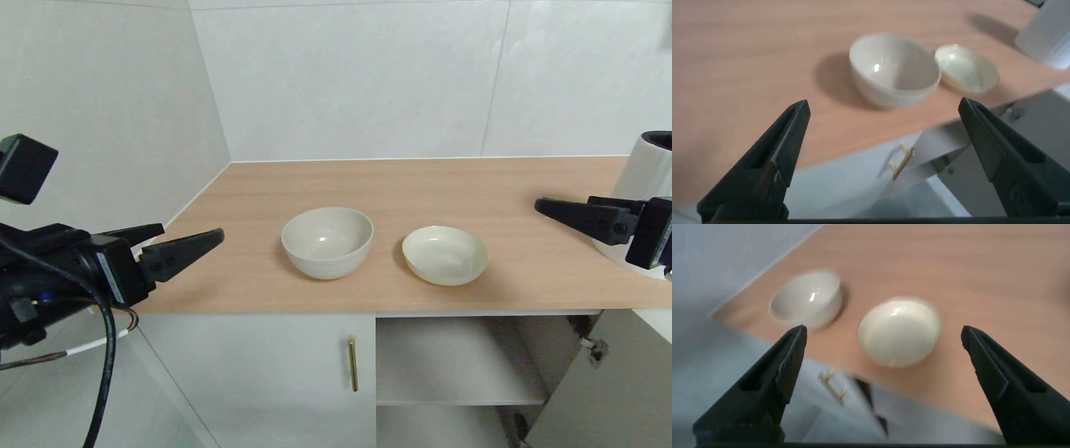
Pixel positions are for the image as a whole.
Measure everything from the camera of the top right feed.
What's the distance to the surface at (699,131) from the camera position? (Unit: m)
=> 0.23 metres
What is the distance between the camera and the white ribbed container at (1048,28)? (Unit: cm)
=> 49 centimetres
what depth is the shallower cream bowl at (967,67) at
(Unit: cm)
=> 44 centimetres
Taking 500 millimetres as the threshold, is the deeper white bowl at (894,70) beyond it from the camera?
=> no
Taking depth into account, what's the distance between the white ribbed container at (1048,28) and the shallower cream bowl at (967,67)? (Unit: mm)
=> 254 millimetres
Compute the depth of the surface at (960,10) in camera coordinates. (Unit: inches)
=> 28 inches
